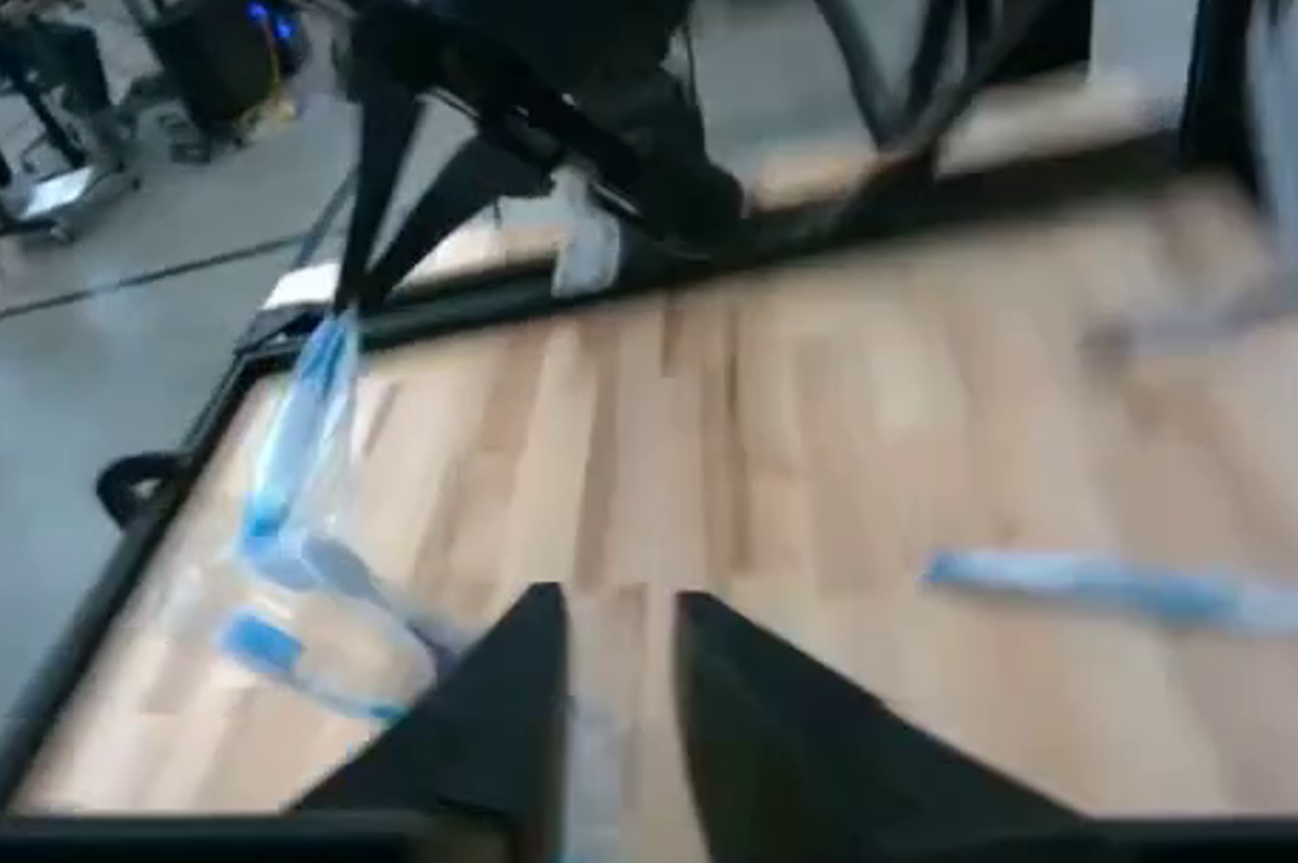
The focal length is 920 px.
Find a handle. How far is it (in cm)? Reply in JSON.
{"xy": [126, 484], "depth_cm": 69.3}
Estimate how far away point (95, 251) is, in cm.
379.1
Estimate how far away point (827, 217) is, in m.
0.646
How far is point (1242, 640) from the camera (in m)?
0.368
